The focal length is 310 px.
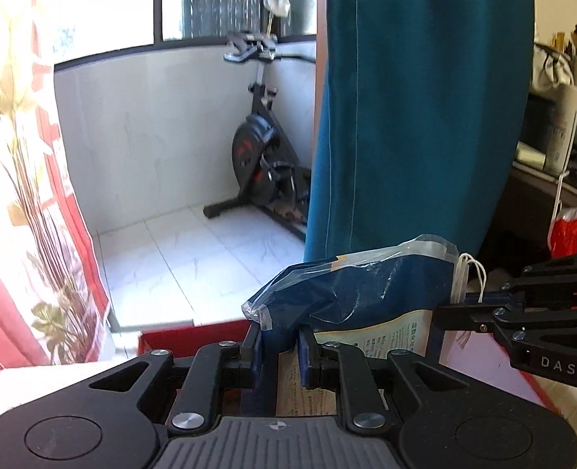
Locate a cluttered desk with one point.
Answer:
(564,177)

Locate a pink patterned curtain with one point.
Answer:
(17, 185)

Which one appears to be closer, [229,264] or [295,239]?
[229,264]

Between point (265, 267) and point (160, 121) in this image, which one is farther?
point (160, 121)

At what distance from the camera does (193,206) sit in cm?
184.4

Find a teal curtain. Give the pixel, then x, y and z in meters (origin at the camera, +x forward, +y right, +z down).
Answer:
(408, 124), at (0.294, 0.127, -0.118)

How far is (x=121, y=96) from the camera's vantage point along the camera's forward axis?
134.8cm

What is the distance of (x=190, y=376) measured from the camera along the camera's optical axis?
75 millimetres

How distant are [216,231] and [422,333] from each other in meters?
1.503

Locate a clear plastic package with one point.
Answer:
(367, 292)

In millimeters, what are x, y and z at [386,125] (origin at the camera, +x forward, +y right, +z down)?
(295, 101, -114)

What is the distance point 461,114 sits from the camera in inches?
11.23

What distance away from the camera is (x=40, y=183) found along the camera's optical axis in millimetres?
491

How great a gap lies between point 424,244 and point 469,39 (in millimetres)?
256

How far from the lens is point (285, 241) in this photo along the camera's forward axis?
1.502 meters

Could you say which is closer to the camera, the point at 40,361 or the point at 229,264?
the point at 40,361

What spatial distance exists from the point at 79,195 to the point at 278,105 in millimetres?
1183

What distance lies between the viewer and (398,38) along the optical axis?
0.244 metres

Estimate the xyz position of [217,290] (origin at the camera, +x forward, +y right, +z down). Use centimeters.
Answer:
(119.0, -28.4, 22.2)

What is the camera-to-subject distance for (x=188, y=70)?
1484 millimetres

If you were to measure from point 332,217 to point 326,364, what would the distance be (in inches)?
10.30

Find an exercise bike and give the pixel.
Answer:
(264, 157)
